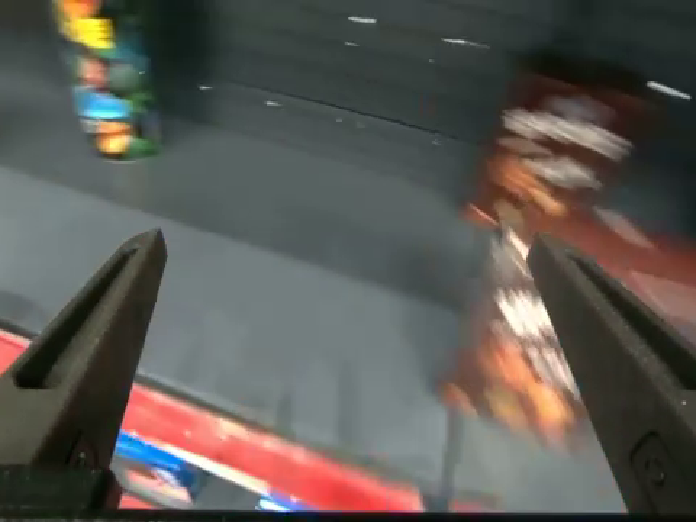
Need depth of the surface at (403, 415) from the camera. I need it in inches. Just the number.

12.6

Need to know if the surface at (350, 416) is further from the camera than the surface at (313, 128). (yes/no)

No.

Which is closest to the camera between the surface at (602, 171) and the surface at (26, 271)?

surface at (26, 271)

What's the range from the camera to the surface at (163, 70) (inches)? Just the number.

20.3

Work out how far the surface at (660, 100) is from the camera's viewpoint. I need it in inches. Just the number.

17.7

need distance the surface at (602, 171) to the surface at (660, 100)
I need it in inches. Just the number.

3.8

